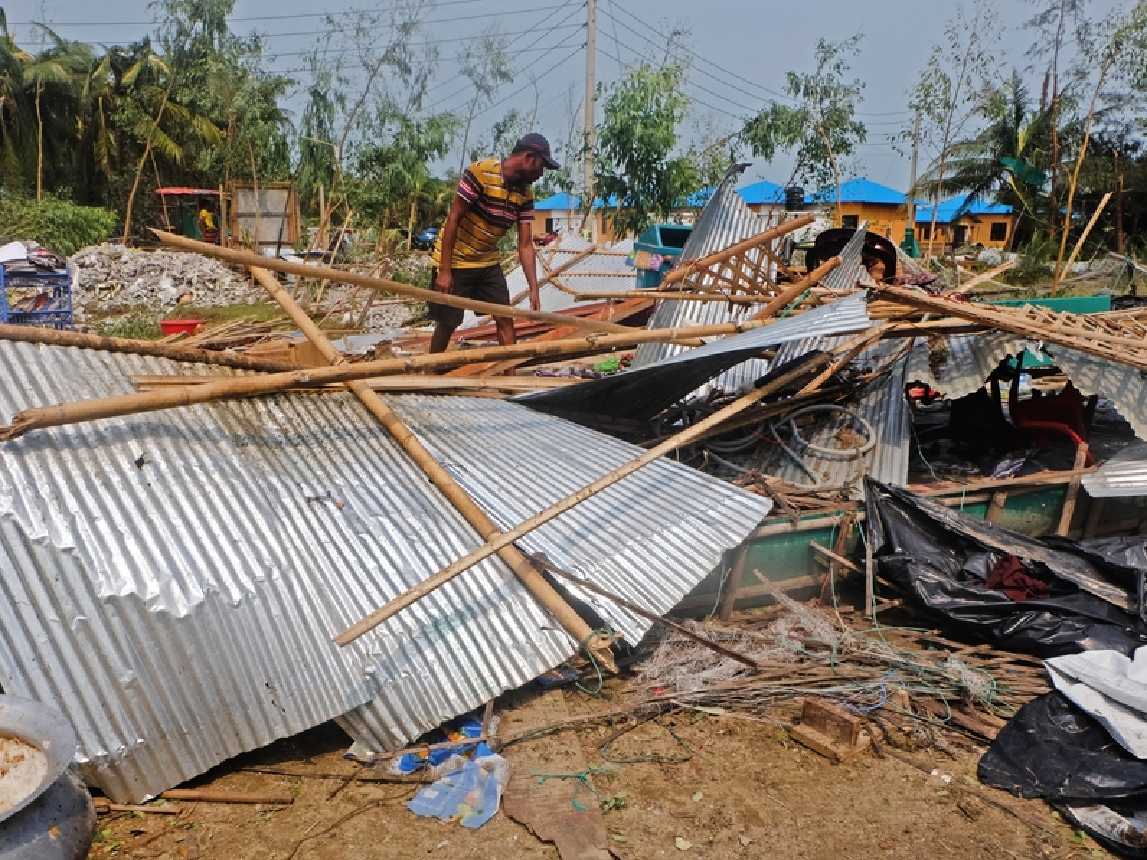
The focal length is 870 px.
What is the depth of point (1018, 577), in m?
5.059
